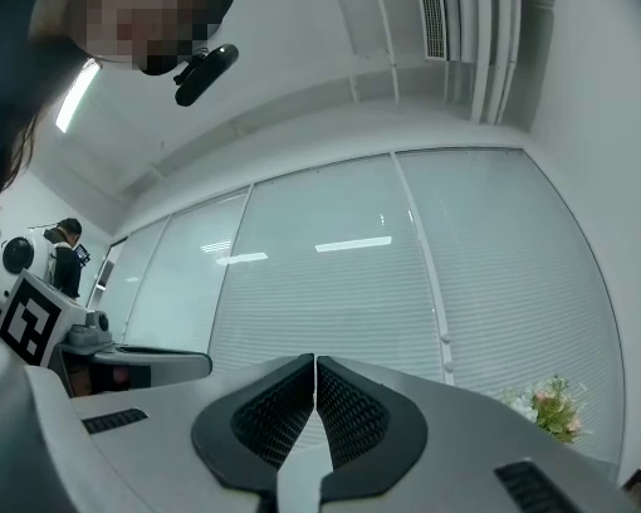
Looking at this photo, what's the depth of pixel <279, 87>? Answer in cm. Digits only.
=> 150.4
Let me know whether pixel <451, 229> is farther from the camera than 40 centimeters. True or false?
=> true
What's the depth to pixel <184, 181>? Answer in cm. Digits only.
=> 198.0
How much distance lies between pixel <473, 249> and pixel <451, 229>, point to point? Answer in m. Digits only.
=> 0.138
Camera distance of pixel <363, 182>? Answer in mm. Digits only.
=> 1102
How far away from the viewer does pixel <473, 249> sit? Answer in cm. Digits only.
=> 72.5
